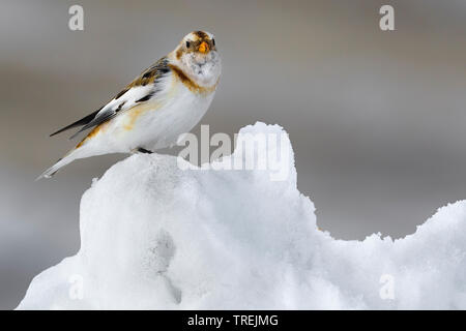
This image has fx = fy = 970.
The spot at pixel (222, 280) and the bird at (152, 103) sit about 17.2 centimetres from each other.
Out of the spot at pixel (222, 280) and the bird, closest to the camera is the spot at pixel (222, 280).
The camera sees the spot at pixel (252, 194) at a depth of 61.6 centimetres.
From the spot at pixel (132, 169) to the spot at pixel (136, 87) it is 9.6 centimetres.
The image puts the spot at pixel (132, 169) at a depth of 63.8 centimetres.
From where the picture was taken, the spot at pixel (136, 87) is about 71.3 centimetres away.
